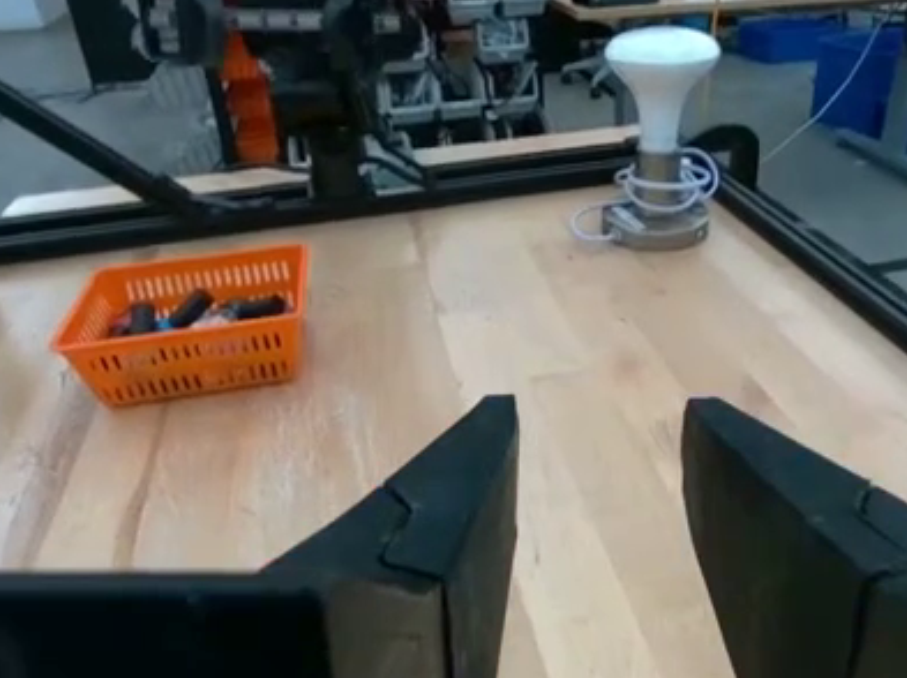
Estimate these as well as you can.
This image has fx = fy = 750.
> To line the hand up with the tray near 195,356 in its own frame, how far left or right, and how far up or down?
The in-plane displacement from the gripper axis to the tray near 195,356 amounts to 22.0 centimeters left and 14.9 centimeters down.
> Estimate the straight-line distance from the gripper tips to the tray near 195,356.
The distance from the fingertips to the tray near 195,356 is 42.5 centimeters.
